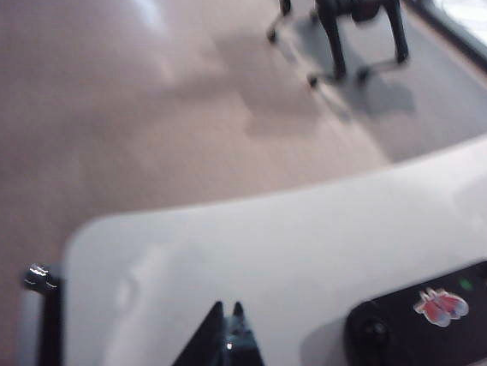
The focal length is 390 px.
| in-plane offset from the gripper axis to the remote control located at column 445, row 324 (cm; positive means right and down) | (18, 23) |
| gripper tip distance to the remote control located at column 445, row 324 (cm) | 35 |
